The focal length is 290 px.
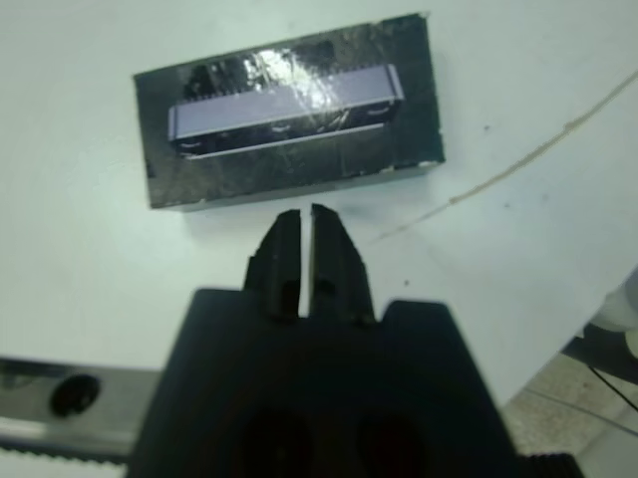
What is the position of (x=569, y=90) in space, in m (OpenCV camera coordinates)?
(0.125, -0.071, 0.134)

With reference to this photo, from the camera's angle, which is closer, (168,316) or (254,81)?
(254,81)

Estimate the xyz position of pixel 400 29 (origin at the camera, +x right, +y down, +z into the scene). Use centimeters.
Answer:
(3.8, -8.4, 11.6)

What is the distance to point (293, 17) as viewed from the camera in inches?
5.74

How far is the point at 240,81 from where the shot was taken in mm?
122

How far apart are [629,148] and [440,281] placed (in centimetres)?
10.9

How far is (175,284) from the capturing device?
6.34 inches

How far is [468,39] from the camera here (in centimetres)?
13.7

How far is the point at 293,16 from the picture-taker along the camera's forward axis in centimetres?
14.6

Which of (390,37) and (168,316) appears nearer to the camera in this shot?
(390,37)

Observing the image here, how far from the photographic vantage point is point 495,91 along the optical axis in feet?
0.450

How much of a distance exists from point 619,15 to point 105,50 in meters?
0.263

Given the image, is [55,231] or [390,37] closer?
[390,37]

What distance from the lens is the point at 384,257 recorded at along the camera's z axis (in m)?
0.147

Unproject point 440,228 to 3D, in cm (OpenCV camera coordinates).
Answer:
(6.6, -0.6, 14.2)

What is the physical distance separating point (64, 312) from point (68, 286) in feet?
0.052

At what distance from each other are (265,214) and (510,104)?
0.424ft

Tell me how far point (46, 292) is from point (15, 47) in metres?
0.143

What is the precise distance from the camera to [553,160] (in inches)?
5.36

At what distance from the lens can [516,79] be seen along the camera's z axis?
0.446ft

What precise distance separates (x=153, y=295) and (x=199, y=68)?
117mm
